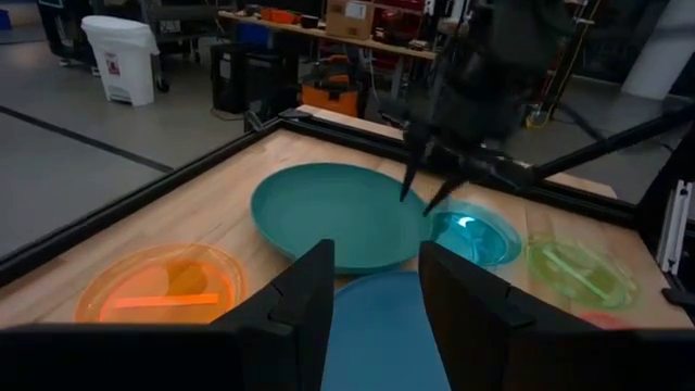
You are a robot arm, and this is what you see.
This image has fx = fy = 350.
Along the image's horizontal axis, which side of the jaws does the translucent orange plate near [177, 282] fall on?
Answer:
left
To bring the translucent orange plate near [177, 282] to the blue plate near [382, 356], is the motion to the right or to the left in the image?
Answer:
right
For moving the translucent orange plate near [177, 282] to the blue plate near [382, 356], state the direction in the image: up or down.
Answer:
down
